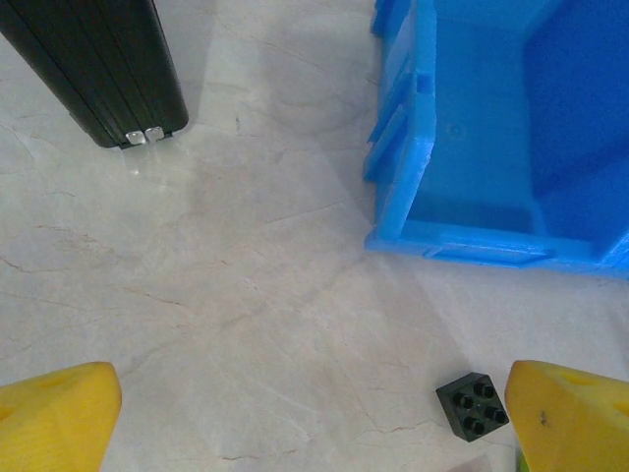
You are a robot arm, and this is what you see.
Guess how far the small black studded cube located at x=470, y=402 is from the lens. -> It's about 24.5 centimetres away.
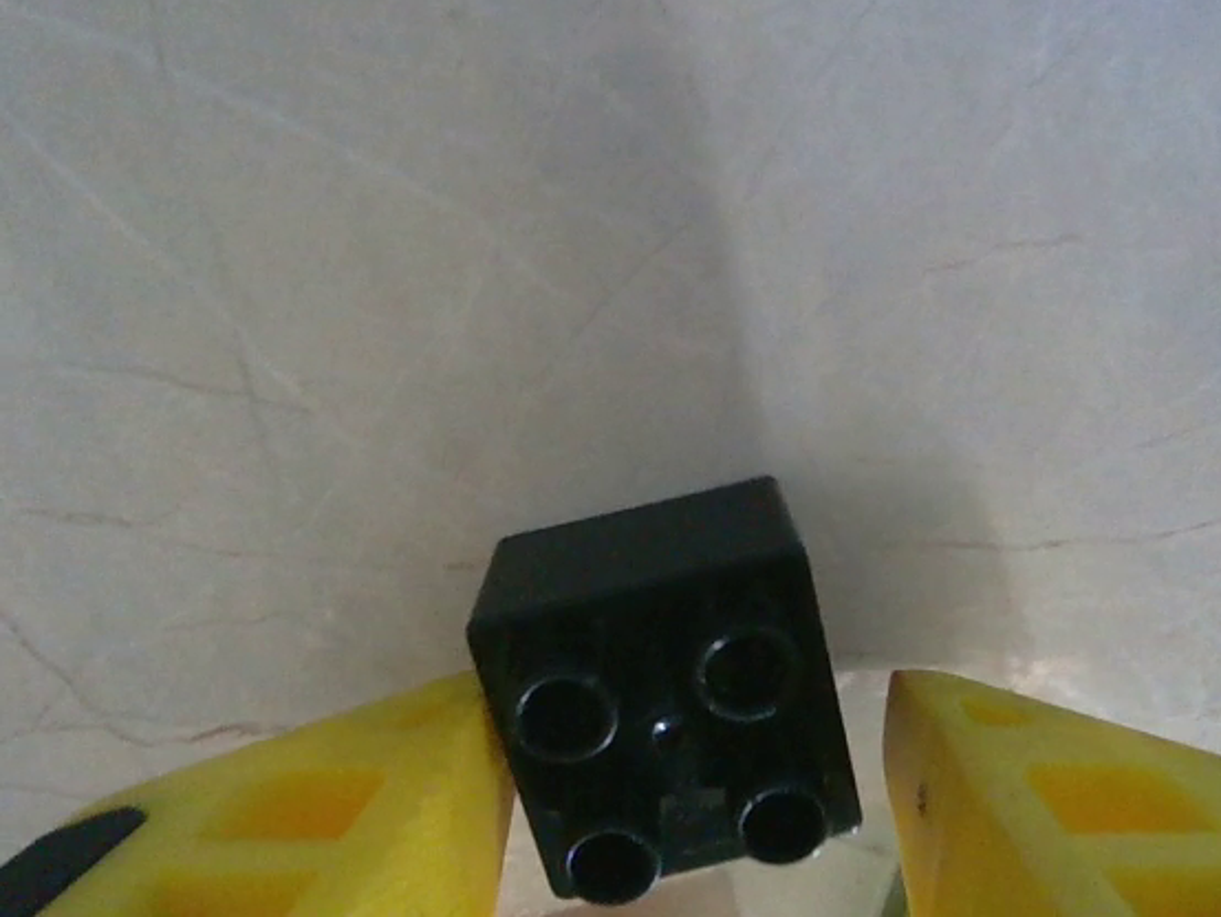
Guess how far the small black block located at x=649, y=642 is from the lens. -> It's about 7.9 centimetres away.
